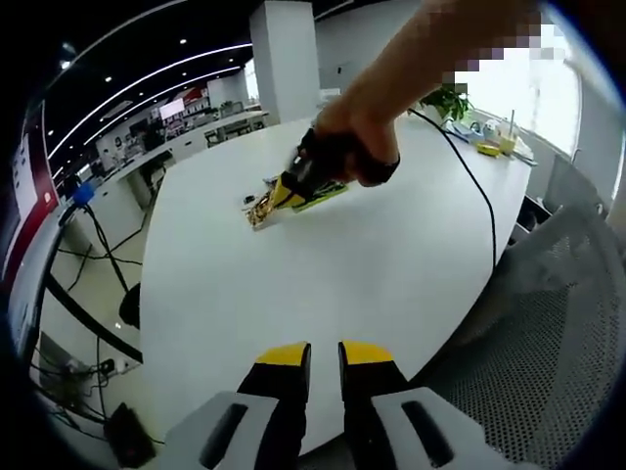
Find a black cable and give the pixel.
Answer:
[479,188]

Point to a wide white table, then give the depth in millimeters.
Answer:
(323,264), 246 millimeters

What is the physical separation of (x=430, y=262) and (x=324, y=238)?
14.4 cm

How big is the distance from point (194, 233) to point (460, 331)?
0.416m

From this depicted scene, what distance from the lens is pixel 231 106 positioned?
9.853 feet

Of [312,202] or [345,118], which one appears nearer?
[345,118]

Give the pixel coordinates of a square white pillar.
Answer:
(286, 53)

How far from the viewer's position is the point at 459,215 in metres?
0.296

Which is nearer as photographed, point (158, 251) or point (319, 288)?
point (319, 288)

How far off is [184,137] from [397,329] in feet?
9.534

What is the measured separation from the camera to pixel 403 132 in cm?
71.3

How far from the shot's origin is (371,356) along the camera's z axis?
87 mm

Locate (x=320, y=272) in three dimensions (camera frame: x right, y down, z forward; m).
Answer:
(-0.002, 0.029, 0.238)

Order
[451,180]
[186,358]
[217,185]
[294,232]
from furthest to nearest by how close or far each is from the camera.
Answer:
[217,185] → [451,180] → [294,232] → [186,358]

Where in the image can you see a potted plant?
[447,104]

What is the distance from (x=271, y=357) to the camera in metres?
0.088

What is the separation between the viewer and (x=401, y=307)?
0.638 feet

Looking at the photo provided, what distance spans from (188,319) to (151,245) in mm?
235

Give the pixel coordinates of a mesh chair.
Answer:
(548, 343)

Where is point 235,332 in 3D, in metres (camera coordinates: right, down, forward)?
(-0.090, 0.087, 0.188)

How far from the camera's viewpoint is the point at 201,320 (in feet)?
0.647

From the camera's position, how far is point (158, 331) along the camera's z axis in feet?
0.600
